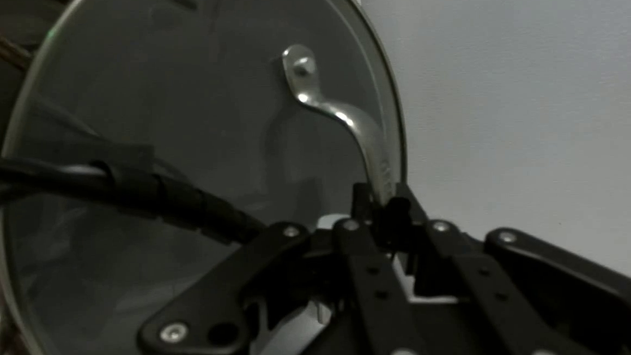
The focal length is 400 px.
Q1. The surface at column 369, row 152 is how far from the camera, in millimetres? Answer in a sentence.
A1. The camera sees the surface at column 369, row 152 at a depth of 154 millimetres.

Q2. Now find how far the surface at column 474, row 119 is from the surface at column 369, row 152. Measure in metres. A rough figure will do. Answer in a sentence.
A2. distance from the surface at column 369, row 152 to the surface at column 474, row 119 is roughly 0.23 metres

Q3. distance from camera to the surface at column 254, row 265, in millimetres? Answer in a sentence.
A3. The surface at column 254, row 265 is at a depth of 108 millimetres.

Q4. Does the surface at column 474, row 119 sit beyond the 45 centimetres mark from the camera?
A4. Nope.

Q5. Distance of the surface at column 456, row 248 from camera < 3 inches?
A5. Nope.

